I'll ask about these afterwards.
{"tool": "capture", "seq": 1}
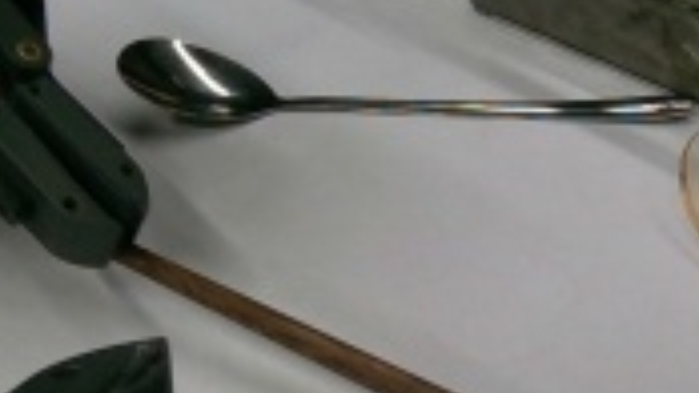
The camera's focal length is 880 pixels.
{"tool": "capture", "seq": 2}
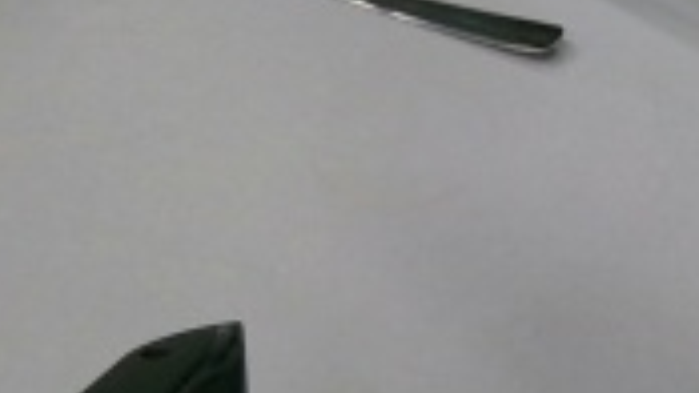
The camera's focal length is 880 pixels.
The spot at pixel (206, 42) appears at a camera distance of 0.226 m.
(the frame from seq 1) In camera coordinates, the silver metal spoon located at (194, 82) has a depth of 0.301 m.
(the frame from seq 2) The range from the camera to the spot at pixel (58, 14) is 0.246 m.
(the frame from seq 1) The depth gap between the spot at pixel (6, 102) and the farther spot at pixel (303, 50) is 0.101 m.
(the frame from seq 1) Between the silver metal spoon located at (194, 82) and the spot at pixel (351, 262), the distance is 0.100 m.
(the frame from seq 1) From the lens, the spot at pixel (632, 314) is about 0.195 m away.
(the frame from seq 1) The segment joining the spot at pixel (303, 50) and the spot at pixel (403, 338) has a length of 0.153 m.
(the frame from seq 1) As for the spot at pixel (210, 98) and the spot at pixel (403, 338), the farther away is the spot at pixel (210, 98).
